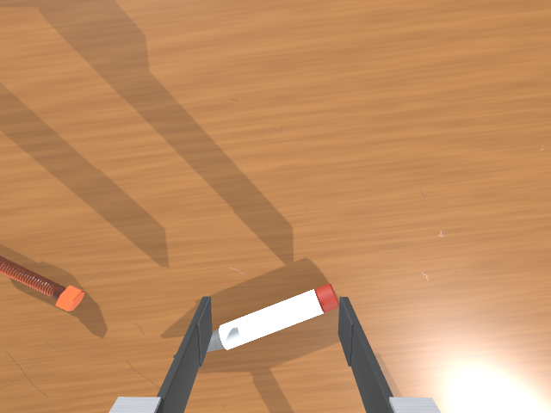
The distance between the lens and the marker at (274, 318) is seven inches.
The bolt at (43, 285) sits seven inches from the camera.
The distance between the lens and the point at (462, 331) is eight inches.
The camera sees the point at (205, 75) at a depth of seven inches.
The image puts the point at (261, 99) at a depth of seven inches.
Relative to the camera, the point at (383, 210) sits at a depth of seven inches.
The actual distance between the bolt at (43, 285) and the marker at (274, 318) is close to five inches.
